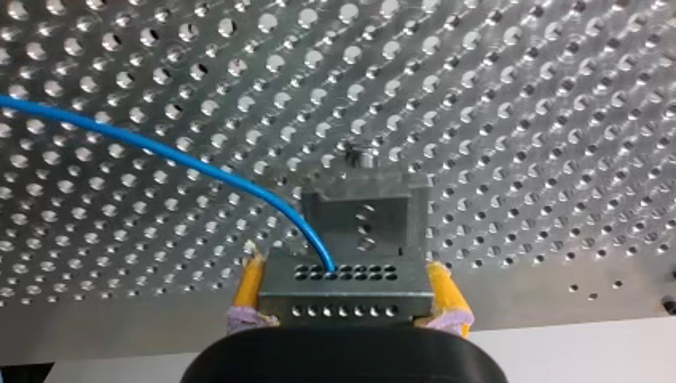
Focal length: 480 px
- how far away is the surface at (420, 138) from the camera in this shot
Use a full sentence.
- In this image, the depth of the surface at (420, 138) is roughly 27 centimeters.
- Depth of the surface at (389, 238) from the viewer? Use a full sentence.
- In this image, the depth of the surface at (389, 238) is roughly 17 centimeters.
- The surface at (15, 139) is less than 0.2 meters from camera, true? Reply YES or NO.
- NO
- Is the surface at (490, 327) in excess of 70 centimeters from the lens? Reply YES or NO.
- NO
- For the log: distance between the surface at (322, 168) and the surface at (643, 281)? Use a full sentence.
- The segment joining the surface at (322, 168) and the surface at (643, 281) has a length of 24 centimeters.
